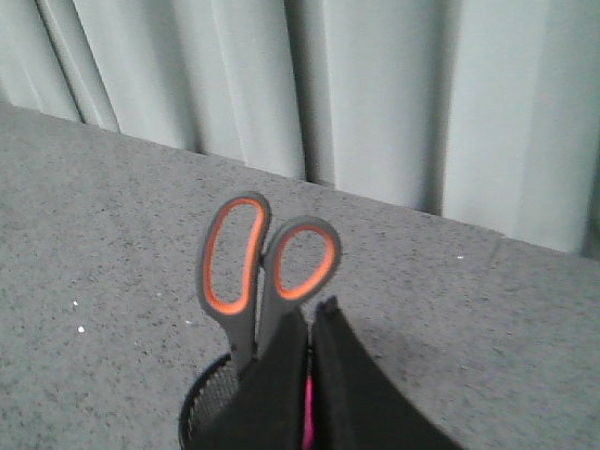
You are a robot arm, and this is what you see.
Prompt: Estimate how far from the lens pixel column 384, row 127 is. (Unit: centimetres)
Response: Close to 49.0 centimetres.

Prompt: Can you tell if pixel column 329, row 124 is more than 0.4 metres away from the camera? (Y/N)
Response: Y

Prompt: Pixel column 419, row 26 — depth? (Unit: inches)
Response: About 17.0 inches from the camera.

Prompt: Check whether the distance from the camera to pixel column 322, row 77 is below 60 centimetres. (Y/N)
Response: Y

